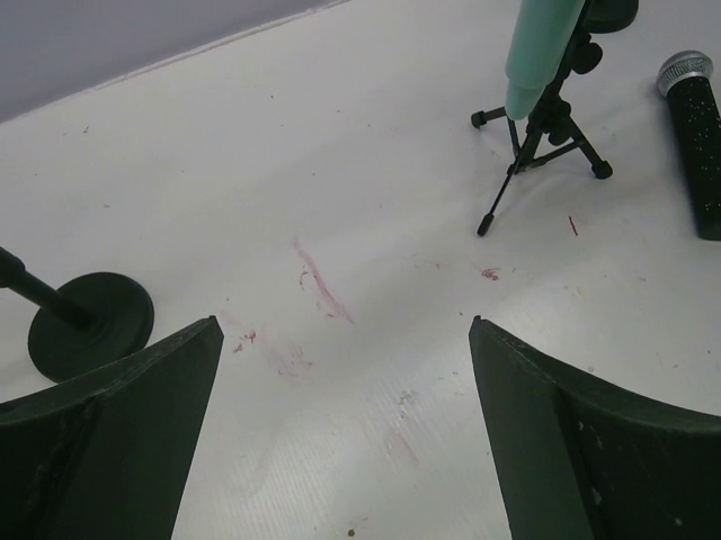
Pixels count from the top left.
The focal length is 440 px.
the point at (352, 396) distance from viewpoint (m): 0.37
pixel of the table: (321, 287)
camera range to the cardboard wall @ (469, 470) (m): Not found.
